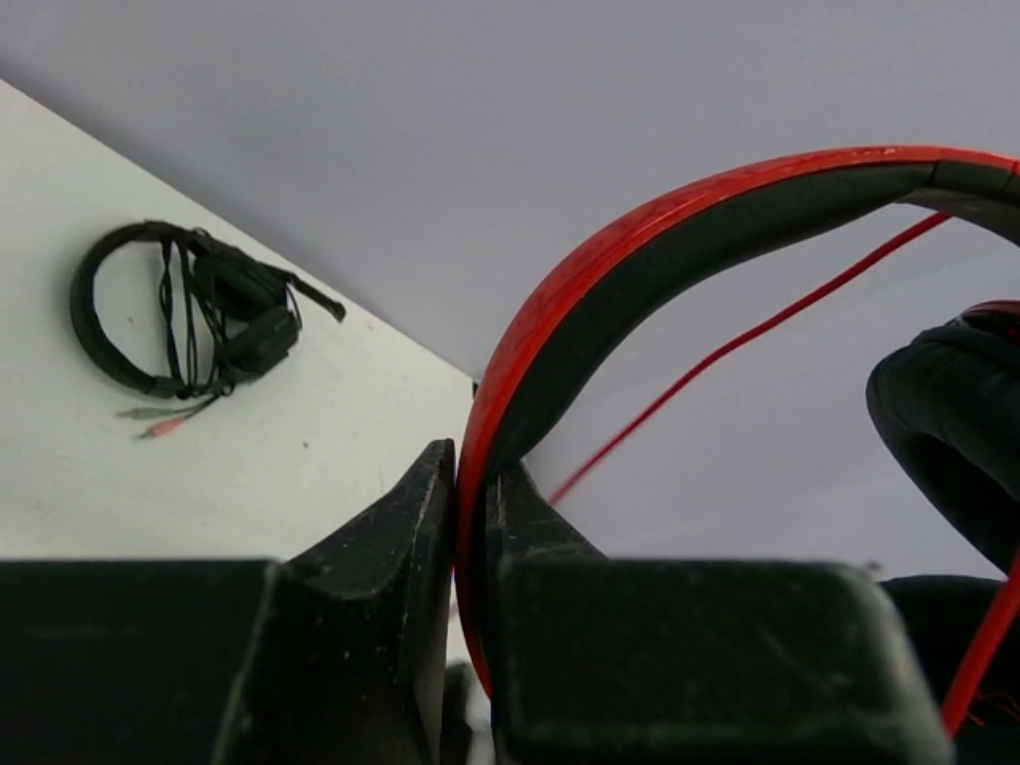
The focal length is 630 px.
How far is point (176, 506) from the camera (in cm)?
53.8
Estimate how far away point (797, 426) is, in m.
0.82
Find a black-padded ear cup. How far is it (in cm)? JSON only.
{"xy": [239, 286], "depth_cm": 58.9}
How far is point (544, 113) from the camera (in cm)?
58.4
